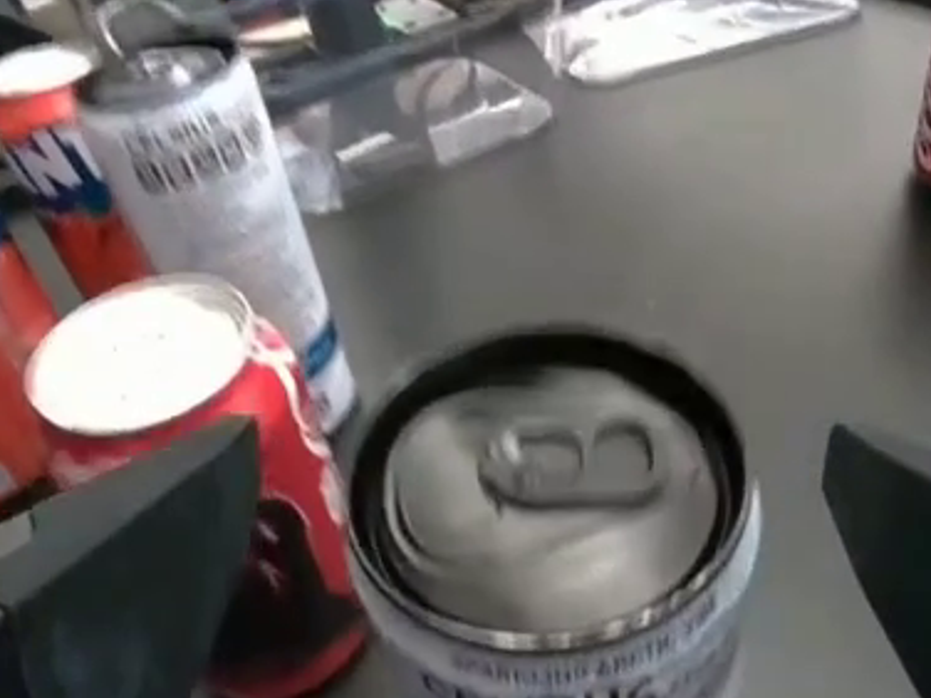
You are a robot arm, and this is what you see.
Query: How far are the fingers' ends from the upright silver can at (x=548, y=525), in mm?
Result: 12 mm
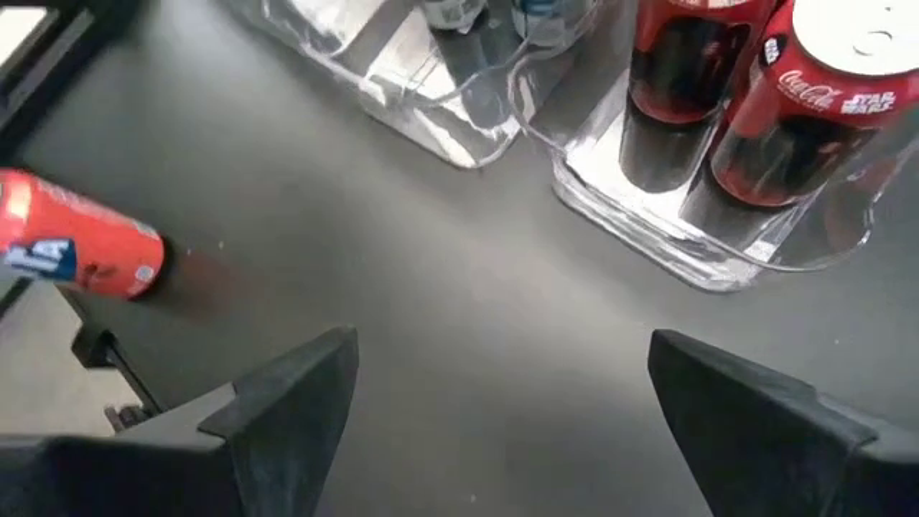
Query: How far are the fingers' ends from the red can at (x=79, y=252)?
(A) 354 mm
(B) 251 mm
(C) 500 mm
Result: (A) 354 mm
